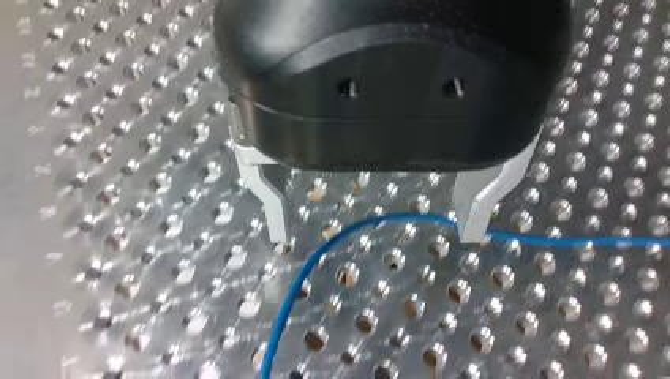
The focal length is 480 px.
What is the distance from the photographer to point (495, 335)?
0.19 m

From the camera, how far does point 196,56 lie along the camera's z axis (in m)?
0.23

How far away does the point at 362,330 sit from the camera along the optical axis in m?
0.18

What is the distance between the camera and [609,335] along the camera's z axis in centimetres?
19.1

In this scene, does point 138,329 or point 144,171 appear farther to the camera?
point 144,171

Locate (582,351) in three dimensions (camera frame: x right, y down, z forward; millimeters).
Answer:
(94, 57, 187)

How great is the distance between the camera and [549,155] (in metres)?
0.22

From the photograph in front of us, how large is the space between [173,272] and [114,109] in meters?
0.08

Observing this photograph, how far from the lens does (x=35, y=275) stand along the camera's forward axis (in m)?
0.18

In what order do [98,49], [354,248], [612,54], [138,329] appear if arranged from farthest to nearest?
[612,54] > [98,49] > [354,248] > [138,329]

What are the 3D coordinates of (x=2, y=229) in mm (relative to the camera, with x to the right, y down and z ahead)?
(-130, 10, 184)

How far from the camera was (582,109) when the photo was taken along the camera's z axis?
0.24 metres

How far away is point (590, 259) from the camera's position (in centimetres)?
20.4

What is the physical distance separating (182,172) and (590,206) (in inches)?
7.01

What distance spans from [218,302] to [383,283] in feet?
0.21

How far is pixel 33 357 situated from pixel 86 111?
0.10 metres

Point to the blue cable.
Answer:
(348, 232)

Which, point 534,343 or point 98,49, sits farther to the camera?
point 98,49
